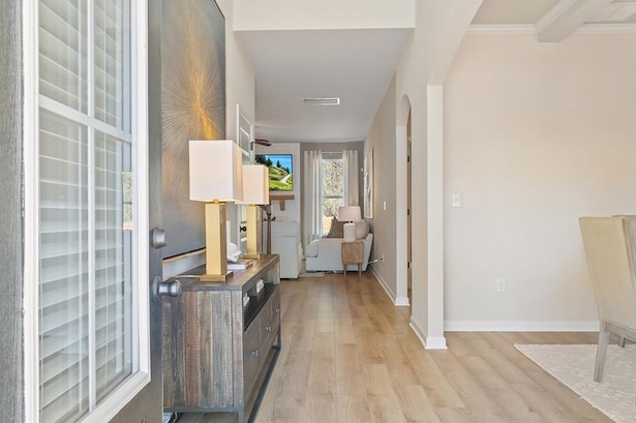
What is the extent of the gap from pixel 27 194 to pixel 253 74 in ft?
12.6

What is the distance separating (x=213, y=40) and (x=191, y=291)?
1743mm

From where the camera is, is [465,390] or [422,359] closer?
[465,390]

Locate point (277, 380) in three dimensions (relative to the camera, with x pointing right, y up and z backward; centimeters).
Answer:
(-25, -105, -234)

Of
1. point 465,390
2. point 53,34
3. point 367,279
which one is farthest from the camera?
point 367,279

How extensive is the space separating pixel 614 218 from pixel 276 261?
83.1 inches

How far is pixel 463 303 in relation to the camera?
11.1 ft

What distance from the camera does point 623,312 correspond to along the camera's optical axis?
2114 millimetres

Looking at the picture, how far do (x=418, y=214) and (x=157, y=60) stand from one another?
2.69 meters

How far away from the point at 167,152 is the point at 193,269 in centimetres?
73

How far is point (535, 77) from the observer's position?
11.1 ft

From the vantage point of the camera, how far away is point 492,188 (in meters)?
3.38

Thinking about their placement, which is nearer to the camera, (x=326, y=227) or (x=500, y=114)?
(x=500, y=114)

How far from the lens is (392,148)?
453 cm

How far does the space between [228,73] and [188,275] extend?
1710 millimetres

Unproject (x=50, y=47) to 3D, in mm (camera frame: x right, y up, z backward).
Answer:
(-427, 262, -611)

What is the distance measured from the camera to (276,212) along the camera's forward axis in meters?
8.70

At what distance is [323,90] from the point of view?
4.78 metres

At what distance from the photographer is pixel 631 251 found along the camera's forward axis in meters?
2.03

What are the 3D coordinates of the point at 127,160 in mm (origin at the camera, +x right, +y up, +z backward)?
(-410, 109, -822)

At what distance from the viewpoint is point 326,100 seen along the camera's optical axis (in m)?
5.23

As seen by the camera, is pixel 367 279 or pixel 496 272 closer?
pixel 496 272

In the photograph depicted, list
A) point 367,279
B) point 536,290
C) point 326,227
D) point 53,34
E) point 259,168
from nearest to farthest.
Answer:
point 53,34 → point 259,168 → point 536,290 → point 367,279 → point 326,227
